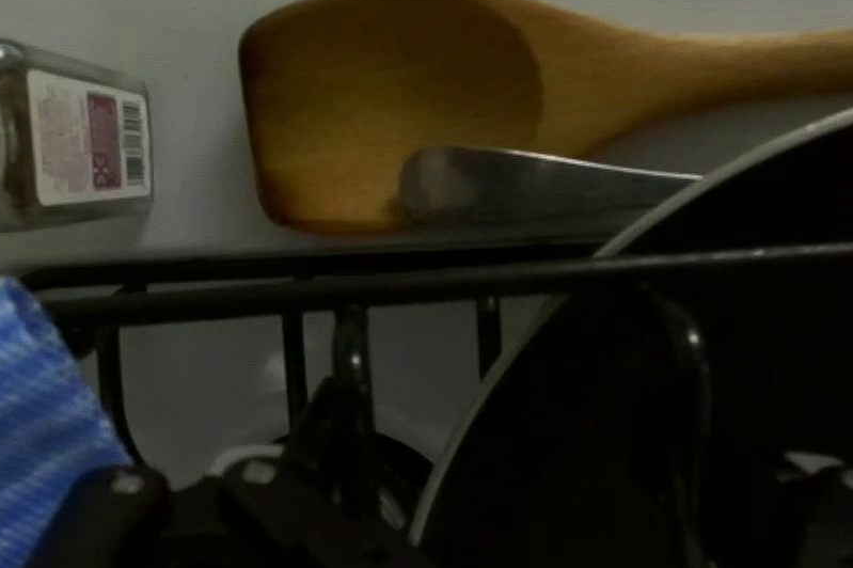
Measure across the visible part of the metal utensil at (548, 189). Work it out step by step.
Real span ~ 1.8 cm
Edge pixels: (546, 220), (551, 156)
Span in pixels = sqrt((551 - 546)**2 + (220 - 156)**2) = 64 px
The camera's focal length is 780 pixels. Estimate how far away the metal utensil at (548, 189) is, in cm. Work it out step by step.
Distance = focal length * real span / span in pixels = 780 * 1.8 / 64 = 21.9 cm
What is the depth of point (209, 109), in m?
0.245
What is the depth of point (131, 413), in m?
0.268
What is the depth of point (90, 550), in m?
0.101
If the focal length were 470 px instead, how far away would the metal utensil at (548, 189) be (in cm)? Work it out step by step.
Distance = focal length * real span / span in pixels = 470 * 1.8 / 64 = 13.2 cm
